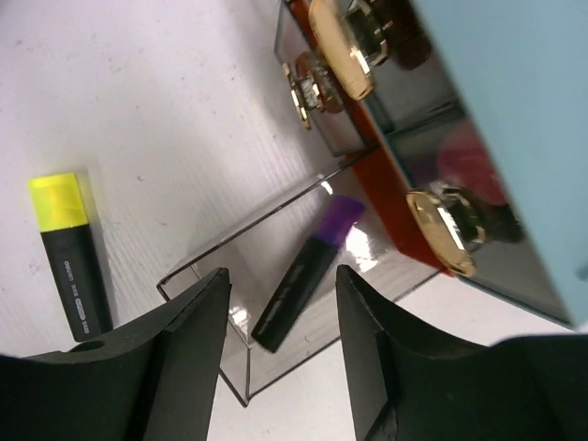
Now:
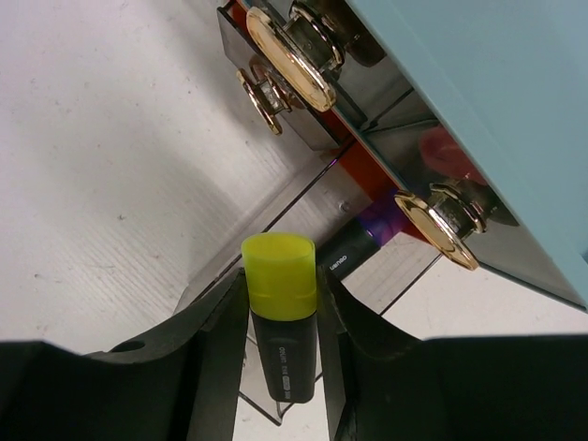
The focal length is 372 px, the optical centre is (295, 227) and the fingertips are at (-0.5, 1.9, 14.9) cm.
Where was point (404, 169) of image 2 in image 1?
[419, 177]
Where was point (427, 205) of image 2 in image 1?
[438, 202]
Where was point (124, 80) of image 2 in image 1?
[177, 54]
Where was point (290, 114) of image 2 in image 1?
[322, 115]
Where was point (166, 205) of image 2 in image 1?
[184, 177]
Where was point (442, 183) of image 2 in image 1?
[454, 187]
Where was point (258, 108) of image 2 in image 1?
[296, 99]
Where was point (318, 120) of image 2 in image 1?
[350, 118]
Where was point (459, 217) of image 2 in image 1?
[464, 222]
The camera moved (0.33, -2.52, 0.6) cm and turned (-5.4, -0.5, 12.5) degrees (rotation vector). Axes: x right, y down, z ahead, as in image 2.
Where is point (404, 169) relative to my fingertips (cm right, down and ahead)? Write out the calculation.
Match in image 1: (419, 177)
Lens distortion: small
Corrected for the turn = (419, 177) rotated by (5.4, 0.5, -12.5) degrees = (407, 114)
Shift in y = 114 − 169 = -55 px
Pixels from centre = 114 − 227 = -113 px
Depth = (focal length × move down − pixels from centre × move ahead) ÷ shift = (372 × (-2.52) − (-113) × 0.6) ÷ (-55) = (-937.44 − (-67.8)) ÷ (-55) = -869.64 ÷ (-55) = 15.8 cm
Right of the camera = (x − centre x) × depth ÷ focal length = (404 − 295) × 15.8 ÷ 372 = 4.6 cm
Down from the camera = (y − centre y) × depth ÷ focal length = (169 − 227) × 15.8 ÷ 372 = -2.5 cm
Offset = (right, down, depth) − fingertips = (4.6, -2.5, 15.8) − (-0.5, 1.9, 14.9) = (5.1, -4.4, 0.9) cm
Would the fingertips close on that exact spot? no
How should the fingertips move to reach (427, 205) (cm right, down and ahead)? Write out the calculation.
Match in image 1: (438, 202)
Lens distortion: small
Corrected for the turn = (438, 202) rotated by (5.4, 0.5, -12.5) degrees = (431, 135)
Shift in y = 135 − 205 = -70 px
Pixels from centre = 135 − 227 = -92 px
Depth = (focal length × move down − pixels from centre × move ahead) ÷ shift = (372 × (-2.52) − (-92) × 0.6) ÷ (-70) = (-937.44 − (-55.2)) ÷ (-70) = -882.24 ÷ (-70) = 12.6 cm
Right of the camera = (x − centre x) × depth ÷ focal length = (427 − 295) × 12.6 ÷ 372 = 4.5 cm
Down from the camera = (y − centre y) × depth ÷ focal length = (205 − 227) × 12.6 ÷ 372 = -0.7 cm
Offset = (right, down, depth) − fingertips = (4.5, -0.7, 12.6) − (-0.5, 1.9, 14.9) = (5.0, -2.6, -2.3) cm
Would the fingertips close on that exact spot? no
